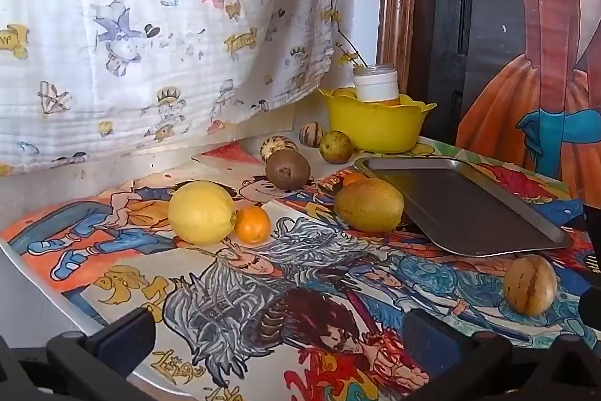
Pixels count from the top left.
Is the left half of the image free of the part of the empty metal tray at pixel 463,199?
yes
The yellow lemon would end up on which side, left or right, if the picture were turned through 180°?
right
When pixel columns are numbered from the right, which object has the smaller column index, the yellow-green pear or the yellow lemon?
the yellow-green pear
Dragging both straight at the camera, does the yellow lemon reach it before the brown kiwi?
yes
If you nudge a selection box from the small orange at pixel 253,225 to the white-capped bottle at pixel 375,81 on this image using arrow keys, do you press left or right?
right
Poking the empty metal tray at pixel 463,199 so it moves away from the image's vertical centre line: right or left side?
left
